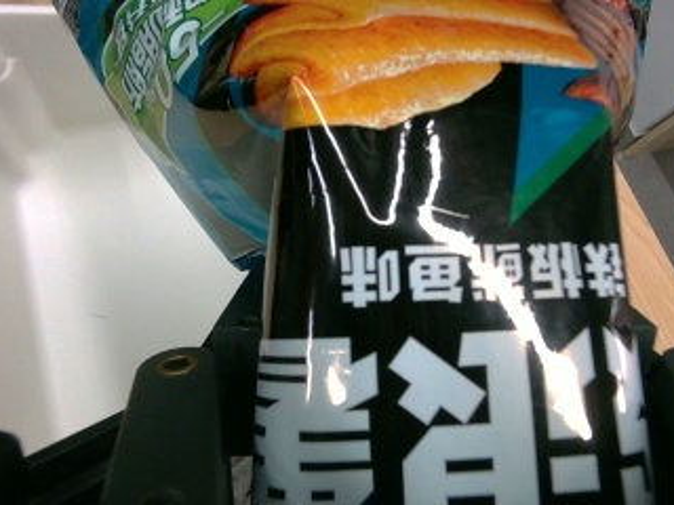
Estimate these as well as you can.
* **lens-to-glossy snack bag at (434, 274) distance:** 6.2 centimetres
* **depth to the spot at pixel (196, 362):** 7.6 centimetres
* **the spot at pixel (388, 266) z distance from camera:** 6.3 centimetres
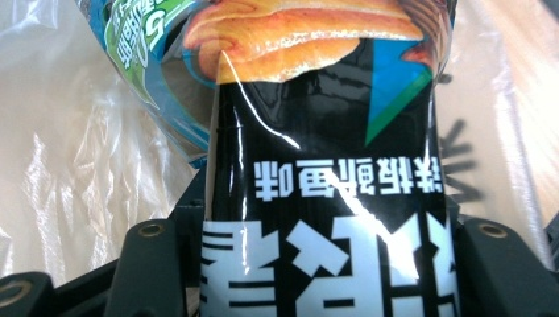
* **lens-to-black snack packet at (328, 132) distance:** 6.2 centimetres
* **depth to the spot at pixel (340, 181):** 6.2 centimetres
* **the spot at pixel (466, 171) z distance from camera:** 16.8 centimetres
